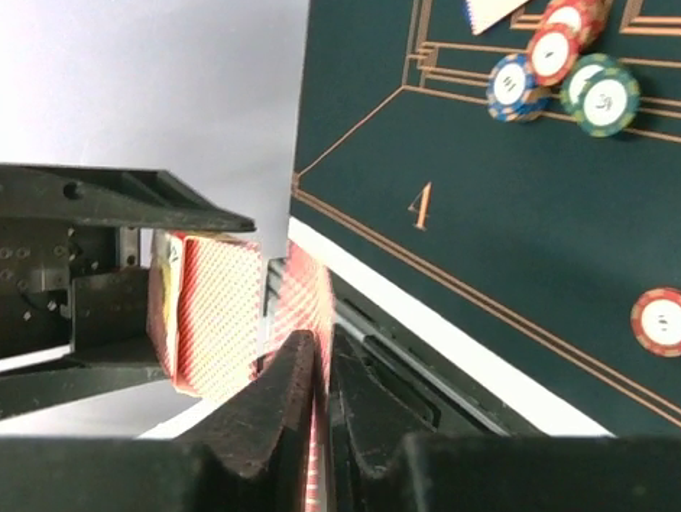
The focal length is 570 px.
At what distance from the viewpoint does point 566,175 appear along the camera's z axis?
1.297 ft

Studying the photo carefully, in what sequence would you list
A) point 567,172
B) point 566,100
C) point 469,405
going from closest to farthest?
point 566,100 → point 567,172 → point 469,405

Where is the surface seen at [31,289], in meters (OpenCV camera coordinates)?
(-0.145, 0.016, 0.262)

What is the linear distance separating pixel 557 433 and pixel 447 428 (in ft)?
0.40

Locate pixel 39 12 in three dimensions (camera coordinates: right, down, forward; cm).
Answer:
(-31.7, -25.7, 59.3)

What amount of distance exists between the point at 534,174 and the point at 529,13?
0.375 feet

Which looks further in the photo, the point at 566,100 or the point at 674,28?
the point at 566,100

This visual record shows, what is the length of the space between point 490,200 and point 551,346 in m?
0.12

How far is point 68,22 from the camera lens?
0.61 m

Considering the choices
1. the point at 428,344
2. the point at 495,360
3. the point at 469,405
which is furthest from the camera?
the point at 428,344

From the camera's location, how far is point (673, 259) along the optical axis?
1.100 feet

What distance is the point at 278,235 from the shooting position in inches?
32.73

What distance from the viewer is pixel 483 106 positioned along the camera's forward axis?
458 mm

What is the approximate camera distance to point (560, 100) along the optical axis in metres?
0.39

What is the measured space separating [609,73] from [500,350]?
22.2 centimetres

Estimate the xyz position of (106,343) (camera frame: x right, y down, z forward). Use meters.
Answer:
(-0.119, 0.045, 0.286)

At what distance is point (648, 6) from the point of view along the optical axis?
1.108ft

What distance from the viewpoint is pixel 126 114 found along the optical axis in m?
0.67

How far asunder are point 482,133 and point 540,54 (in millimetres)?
88

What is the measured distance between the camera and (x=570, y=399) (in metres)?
0.40

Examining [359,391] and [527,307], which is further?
[527,307]

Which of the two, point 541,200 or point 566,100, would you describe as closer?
point 566,100

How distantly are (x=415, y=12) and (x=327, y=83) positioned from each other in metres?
0.17
